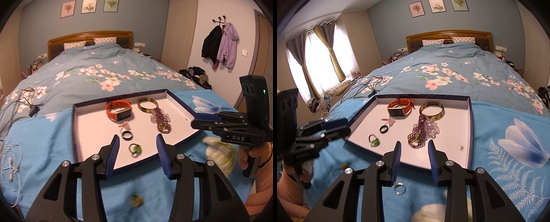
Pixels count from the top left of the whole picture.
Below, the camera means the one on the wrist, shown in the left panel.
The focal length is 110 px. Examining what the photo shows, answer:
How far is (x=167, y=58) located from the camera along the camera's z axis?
2.259 metres

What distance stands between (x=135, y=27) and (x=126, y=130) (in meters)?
2.392

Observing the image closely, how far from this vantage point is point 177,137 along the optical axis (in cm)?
22.7

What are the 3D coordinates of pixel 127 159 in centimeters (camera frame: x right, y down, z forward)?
(-1.9, 8.8, 17.5)

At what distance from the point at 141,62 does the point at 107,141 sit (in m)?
1.085

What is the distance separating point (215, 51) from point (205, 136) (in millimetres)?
1544

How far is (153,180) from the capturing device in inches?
5.77

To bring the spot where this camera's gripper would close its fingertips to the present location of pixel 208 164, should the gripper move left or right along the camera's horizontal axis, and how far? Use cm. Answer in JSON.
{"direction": "right", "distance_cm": 5.5}

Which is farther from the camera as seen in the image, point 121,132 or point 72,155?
point 121,132

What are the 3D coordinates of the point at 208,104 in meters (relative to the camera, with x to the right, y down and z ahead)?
(0.294, -0.022, 0.366)

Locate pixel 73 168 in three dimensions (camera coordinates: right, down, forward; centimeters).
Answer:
(-5.2, 4.7, 6.3)

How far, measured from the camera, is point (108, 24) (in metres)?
1.531

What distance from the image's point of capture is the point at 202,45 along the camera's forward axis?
4.329 feet

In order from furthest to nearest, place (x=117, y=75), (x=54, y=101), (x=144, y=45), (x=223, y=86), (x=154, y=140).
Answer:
(x=144, y=45) > (x=223, y=86) > (x=117, y=75) > (x=54, y=101) > (x=154, y=140)

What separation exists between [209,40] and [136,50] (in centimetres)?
157.8

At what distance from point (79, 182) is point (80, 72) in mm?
622

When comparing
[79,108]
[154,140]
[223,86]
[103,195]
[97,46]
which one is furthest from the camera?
[97,46]

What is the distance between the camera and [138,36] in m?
1.926

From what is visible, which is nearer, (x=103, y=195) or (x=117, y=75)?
(x=103, y=195)

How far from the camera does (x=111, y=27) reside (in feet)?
5.252

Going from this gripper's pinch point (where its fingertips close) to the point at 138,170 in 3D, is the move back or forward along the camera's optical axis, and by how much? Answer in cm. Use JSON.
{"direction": "forward", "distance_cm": 3.0}

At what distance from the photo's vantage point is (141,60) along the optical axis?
1147 millimetres

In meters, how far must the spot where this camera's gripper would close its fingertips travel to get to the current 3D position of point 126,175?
0.079

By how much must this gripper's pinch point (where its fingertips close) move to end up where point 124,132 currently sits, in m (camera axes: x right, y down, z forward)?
(-0.028, 0.013, 0.090)

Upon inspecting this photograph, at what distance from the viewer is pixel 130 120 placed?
252 mm

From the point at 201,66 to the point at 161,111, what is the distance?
1.799 metres

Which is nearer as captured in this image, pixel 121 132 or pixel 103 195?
pixel 103 195
